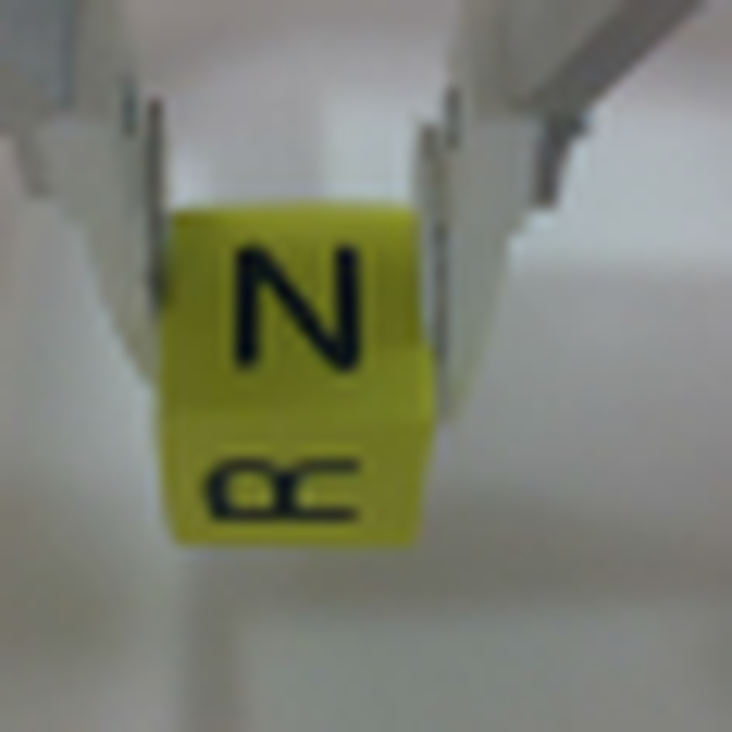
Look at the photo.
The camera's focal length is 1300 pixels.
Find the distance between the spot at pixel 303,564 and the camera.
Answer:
9 inches
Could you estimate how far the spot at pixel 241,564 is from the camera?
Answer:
9 inches
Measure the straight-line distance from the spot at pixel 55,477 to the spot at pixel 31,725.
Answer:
2 inches
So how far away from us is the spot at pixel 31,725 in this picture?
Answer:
9 inches
